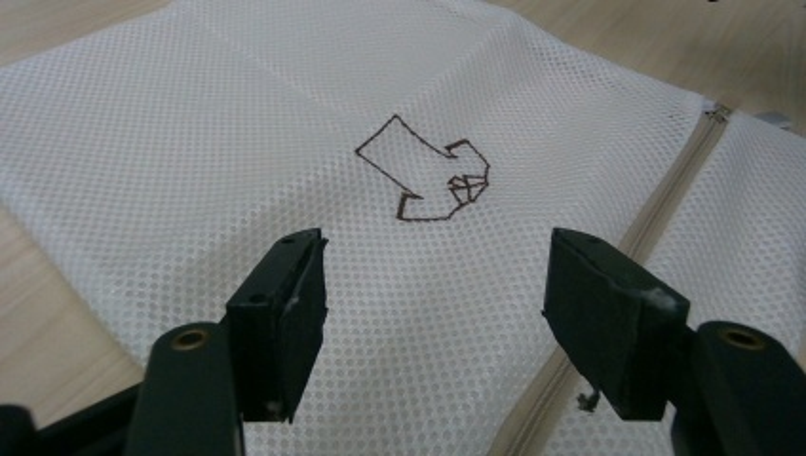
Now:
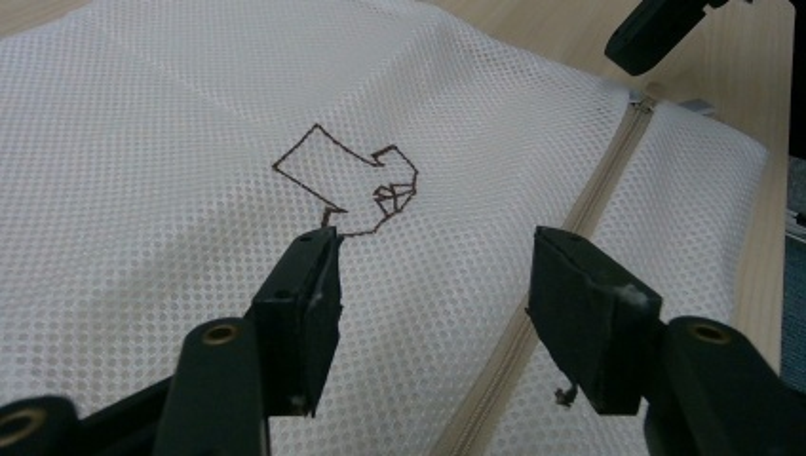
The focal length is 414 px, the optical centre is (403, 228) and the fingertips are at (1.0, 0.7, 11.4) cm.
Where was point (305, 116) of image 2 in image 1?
[384, 107]
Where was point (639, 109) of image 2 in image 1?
[713, 118]
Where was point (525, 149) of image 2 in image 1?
[596, 150]
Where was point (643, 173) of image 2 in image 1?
[716, 181]
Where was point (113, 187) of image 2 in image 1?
[210, 161]
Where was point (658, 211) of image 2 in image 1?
[730, 219]
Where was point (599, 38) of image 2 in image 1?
[670, 48]
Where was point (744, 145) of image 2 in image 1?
out of view
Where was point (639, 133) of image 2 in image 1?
[713, 141]
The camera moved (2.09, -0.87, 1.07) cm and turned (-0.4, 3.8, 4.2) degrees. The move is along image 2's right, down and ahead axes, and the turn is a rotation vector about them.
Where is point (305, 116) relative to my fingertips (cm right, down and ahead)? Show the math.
In image 1: (384, 107)
Lens distortion: small
With the camera's turn undone = (384, 107) rotated by (0.4, -3.8, -4.2) degrees = (347, 106)
Disparity in x = 347 - 305 = 42 px
Pixels from centre = 347 - 403 = -56 px
Depth = (focal length * move right - pixels from centre * move ahead) / disparity = (414 * 2.09 - (-56) * 1.07) / 42 = (865.26 - (-59.92)) / 42 = 925.18 / 42 = 22.0 cm
Right of the camera = (x - centre x) * depth / focal length = (305 - 403) * 22.0 / 414 = -5.2 cm
Down from the camera = (y - centre y) * depth / focal length = (116 - 228) * 22.0 / 414 = -6.0 cm
From the fingertips = (right, down, depth) - fingertips = (-5.2, -6.0, 22.0) - (1.0, 0.7, 11.4) = (-6.2, -6.7, 10.6) cm
If I closed now, would that point be between the fingertips? no
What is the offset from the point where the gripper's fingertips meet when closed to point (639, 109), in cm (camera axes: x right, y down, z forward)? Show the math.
In image 1: (713, 118)
Lens distortion: small
With the camera's turn undone = (713, 118) rotated by (0.4, -3.8, -4.2) degrees = (664, 99)
Disparity in x = 664 - 639 = 25 px
Pixels from centre = 664 - 403 = 261 px
Depth = (focal length * move right - pixels from centre * move ahead) / disparity = (414 * 2.09 - 261 * 1.07) / 25 = (865.26 - 279.27) / 25 = 585.99 / 25 = 23.4 cm
Right of the camera: about 13.5 cm
Down from the camera: about -6.8 cm
From the fingertips = (right, down, depth) - fingertips = (13.5, -6.8, 23.4) - (1.0, 0.7, 11.4) = (12.5, -7.5, 12.0) cm
If I closed now, would that point be between the fingertips? no
